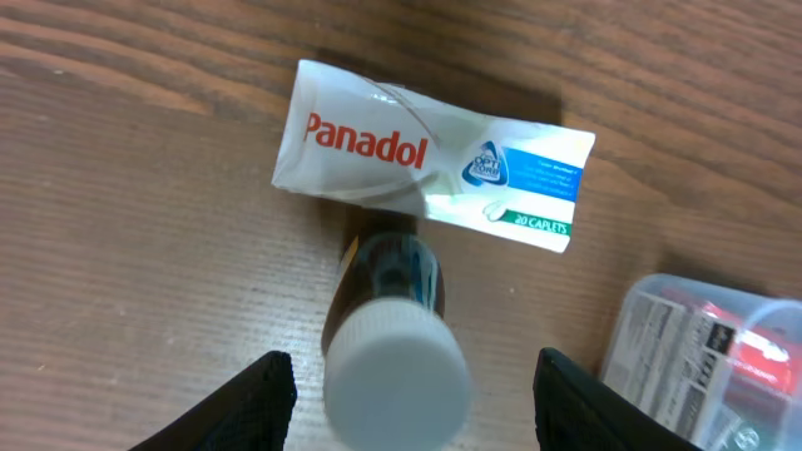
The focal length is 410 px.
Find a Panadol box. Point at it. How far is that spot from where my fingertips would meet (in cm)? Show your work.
Where the fingertips would meet: at (398, 370), depth ≈ 9.5 cm
Panadol box: at (431, 163), depth ≈ 15.3 cm
Forward = object depth - fingertip depth = 15.3 - 9.5 = 5.8 cm
Right of the fingertips ≈ 1.2 cm
Down from the fingertips ≈ -5.7 cm
Straight-line distance = √(forward² + right² + down²) = √(5.8² + 1.2² + (-5.7)²) = 8.2 cm
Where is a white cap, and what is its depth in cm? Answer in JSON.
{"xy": [395, 368], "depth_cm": 7.8}
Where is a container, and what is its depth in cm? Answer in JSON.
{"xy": [702, 357], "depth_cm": 14.8}
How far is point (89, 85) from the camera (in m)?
0.17
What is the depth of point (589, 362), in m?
0.21
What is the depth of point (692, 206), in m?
0.20
